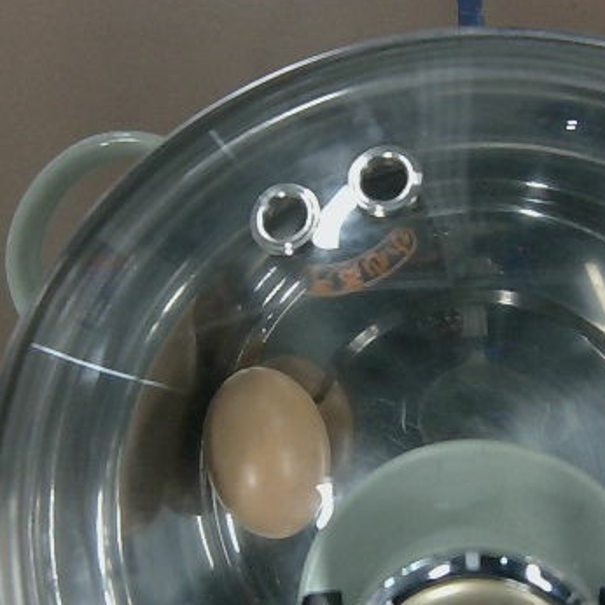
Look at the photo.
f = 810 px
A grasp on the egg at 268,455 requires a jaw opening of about 0.042 m.
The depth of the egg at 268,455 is 0.262 m.
